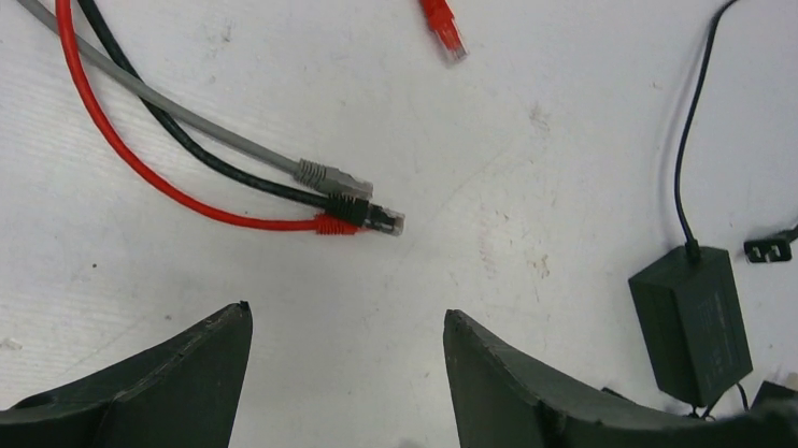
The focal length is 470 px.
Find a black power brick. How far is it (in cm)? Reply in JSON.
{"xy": [684, 290], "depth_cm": 31.2}
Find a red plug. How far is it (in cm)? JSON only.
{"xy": [450, 42], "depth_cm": 26.0}
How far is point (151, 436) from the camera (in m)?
0.08
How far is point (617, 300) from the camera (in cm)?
34.3
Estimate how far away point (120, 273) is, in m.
0.23
